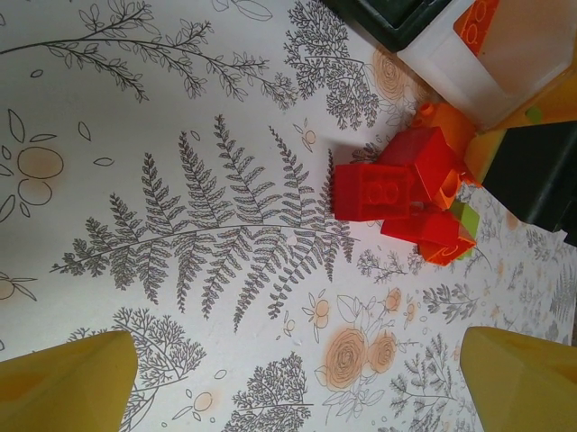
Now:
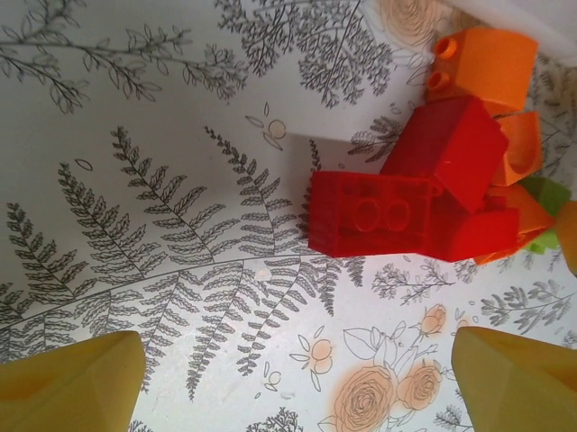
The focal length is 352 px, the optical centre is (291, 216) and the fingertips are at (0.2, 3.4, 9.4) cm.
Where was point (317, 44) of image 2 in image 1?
[338, 86]
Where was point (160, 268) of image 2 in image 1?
[229, 221]
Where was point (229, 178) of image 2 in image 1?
[279, 165]
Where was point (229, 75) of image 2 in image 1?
[287, 94]
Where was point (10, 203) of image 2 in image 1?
[146, 153]
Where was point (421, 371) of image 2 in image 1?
[383, 340]
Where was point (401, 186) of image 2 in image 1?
[394, 174]
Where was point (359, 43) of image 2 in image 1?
[361, 91]
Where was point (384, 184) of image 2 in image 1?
[385, 172]
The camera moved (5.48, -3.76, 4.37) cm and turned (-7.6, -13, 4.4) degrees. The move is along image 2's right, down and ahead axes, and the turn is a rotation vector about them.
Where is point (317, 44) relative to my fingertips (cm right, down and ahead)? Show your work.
Same point in image 1: (338, 86)
Lens distortion: small
Without the rotation = (338, 86) rotated by (7.6, 13, -4.4) degrees = (416, 13)
Disparity in x = 416 - 317 = 99 px
Pixels from centre = 416 - 291 = 125 px
Depth = (focal length * move right - pixels from centre * move ahead) / disparity = (352 * 5.48 - 125 * 4.37) / 99 = (1928.96 - 546.25) / 99 = 1382.71 / 99 = 14.0 cm
Right of the camera = (x - centre x) * depth / focal length = (317 - 291) * 14.0 / 352 = 1.0 cm
Down from the camera = (y - centre y) * depth / focal length = (44 - 216) * 14.0 / 352 = -6.8 cm
Offset = (right, down, depth) - fingertips = (1.0, -6.8, 14.0) - (0.2, 3.4, 9.4) = (0.8, -10.2, 4.6) cm
Between the fingers? no
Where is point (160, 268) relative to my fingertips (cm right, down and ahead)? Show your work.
Same point in image 1: (229, 221)
Lens distortion: small
Without the rotation = (229, 221) rotated by (7.6, 13, -4.4) degrees = (308, 176)
Disparity in x = 308 - 160 = 148 px
Pixels from centre = 308 - 291 = 17 px
Depth = (focal length * move right - pixels from centre * move ahead) / disparity = (352 * 5.48 - 17 * 4.37) / 148 = (1928.96 - 74.29) / 148 = 1854.67 / 148 = 12.5 cm
Right of the camera = (x - centre x) * depth / focal length = (160 - 291) * 12.5 / 352 = -4.7 cm
Down from the camera = (y - centre y) * depth / focal length = (268 - 216) * 12.5 / 352 = 1.8 cm
Offset = (right, down, depth) - fingertips = (-4.7, 1.8, 12.5) - (0.2, 3.4, 9.4) = (-4.9, -1.6, 3.1) cm
Between the fingers? no
